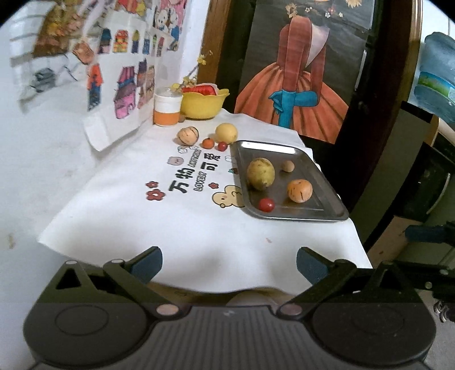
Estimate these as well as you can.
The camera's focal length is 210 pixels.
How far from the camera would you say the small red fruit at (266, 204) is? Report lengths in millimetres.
I'd say 327 millimetres.
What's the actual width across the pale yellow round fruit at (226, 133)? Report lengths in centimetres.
Just about 5 centimetres.
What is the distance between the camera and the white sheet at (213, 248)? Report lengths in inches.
10 inches or so.
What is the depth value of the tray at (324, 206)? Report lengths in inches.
15 inches.
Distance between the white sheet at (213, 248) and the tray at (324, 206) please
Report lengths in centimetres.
Approximately 24 centimetres.
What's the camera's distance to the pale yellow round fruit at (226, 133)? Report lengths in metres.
Around 0.51 metres.
